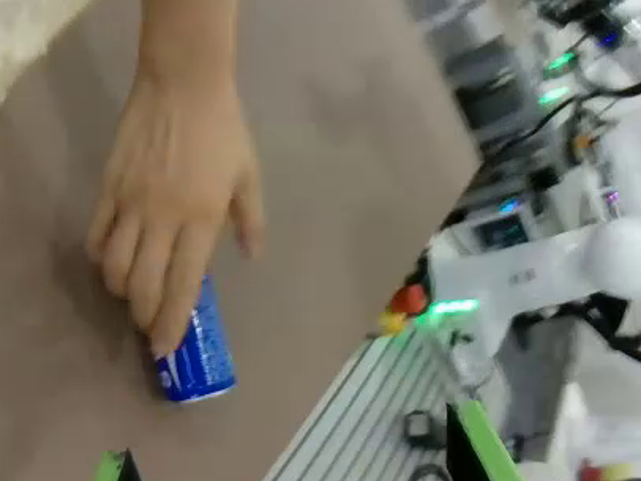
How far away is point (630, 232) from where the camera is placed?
70.2cm

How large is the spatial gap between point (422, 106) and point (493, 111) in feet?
5.124

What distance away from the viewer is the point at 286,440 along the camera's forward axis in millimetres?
467

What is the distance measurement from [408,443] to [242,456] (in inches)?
17.75

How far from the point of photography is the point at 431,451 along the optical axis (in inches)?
33.39

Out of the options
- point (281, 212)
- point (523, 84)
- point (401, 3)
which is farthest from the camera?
point (523, 84)

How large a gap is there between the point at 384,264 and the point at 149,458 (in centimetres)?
37.0

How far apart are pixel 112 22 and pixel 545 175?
83.50 inches

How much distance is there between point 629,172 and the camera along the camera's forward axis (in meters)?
2.236

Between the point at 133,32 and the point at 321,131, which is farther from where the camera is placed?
the point at 321,131

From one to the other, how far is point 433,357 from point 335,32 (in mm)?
525

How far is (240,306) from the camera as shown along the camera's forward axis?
46.3 cm

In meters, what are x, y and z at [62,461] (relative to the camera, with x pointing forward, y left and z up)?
(0.310, 0.159, -0.136)

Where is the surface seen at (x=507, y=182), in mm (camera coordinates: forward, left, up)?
(2338, -797, 254)

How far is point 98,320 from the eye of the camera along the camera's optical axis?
357mm

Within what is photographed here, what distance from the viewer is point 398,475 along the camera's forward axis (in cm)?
77.4

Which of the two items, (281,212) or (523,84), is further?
(523,84)

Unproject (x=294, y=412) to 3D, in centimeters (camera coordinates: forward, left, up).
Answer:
(48.2, 2.2, -15.0)

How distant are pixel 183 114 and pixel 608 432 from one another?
1.056 m

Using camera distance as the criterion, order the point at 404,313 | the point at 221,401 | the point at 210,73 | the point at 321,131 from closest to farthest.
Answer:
the point at 210,73 < the point at 221,401 < the point at 321,131 < the point at 404,313

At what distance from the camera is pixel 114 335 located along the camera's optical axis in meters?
0.364

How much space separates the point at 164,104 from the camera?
12.47 inches

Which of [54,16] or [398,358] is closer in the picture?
[54,16]
